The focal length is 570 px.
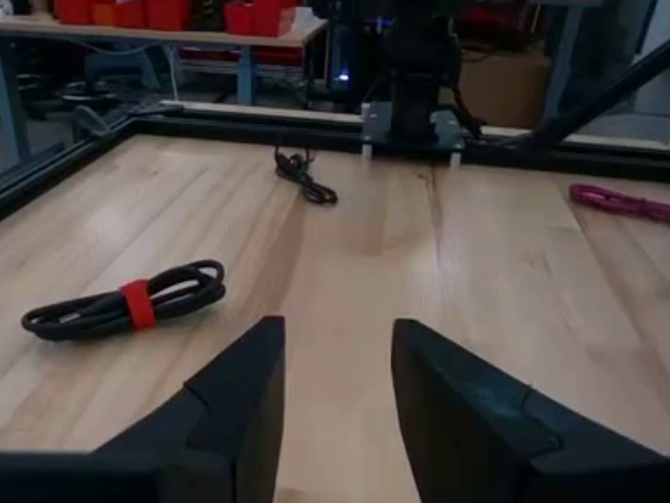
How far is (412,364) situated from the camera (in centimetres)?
9.4

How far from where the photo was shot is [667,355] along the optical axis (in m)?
0.385

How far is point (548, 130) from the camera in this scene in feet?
2.259

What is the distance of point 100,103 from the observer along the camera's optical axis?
359.8 centimetres

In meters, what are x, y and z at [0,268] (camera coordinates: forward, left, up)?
(0.422, 0.261, -0.013)

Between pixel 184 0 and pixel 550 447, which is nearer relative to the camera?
pixel 550 447

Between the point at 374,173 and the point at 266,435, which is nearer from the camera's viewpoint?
the point at 266,435

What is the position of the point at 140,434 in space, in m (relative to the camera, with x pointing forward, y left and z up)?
(0.062, 0.022, -0.020)

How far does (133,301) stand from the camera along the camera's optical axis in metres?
0.353

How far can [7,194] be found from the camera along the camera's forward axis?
1.680 feet

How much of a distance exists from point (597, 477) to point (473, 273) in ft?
1.393

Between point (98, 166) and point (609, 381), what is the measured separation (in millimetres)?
544

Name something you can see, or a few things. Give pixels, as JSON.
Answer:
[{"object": "magenta cable", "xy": [662, 210]}]

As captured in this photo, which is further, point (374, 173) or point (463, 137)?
point (463, 137)

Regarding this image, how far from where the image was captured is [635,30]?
2.563 metres

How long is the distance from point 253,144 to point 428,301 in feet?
1.288

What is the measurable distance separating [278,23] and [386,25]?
161.3 centimetres

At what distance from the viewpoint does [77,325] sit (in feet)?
1.107
